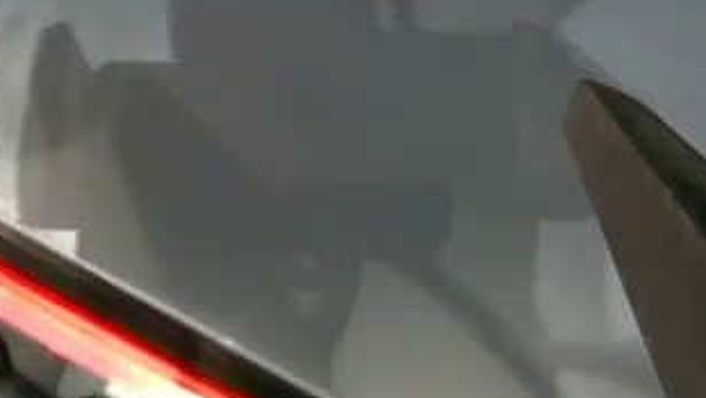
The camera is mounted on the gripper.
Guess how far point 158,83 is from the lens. From the viewpoint of this photo, point 158,83 is 15.7 cm away.
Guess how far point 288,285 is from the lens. From the viewpoint of this photo, point 288,285 is 16.6 cm away.
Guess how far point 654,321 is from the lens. From the viewpoint of this photo, point 654,321 is 10.9 cm away.
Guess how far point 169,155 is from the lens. From the viewpoint of this photo, point 169,155 is 15.9 cm away.
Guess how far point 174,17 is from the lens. From the viewpoint of this photo, point 174,17 is 15.6 cm away.
